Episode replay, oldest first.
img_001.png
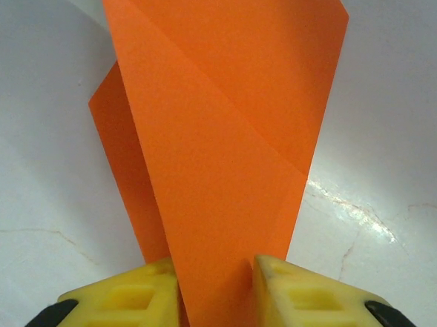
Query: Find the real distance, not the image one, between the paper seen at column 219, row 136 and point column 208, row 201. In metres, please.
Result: 0.022
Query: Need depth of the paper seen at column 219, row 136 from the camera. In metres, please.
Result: 0.096
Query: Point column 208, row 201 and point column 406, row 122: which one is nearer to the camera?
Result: point column 208, row 201
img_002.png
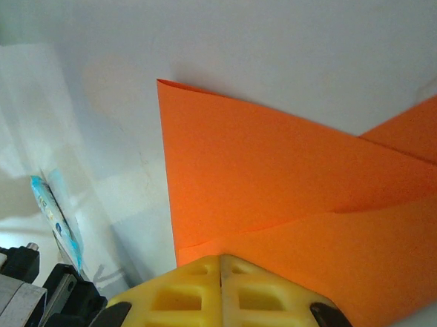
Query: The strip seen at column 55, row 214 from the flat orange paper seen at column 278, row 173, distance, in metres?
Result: 0.428
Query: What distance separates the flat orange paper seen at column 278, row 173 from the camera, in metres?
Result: 0.066
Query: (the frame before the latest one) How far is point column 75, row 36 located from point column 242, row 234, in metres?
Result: 0.118
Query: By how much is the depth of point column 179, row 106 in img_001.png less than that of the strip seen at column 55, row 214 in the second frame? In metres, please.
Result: 0.323
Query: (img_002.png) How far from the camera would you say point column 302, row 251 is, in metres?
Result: 0.068
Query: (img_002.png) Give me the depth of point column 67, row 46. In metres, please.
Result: 0.158
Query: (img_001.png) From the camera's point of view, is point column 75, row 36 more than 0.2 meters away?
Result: No
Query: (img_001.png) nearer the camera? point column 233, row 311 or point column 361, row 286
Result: point column 233, row 311
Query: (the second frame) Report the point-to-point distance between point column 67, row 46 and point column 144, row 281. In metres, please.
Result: 0.147
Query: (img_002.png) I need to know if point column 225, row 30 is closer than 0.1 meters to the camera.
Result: Yes
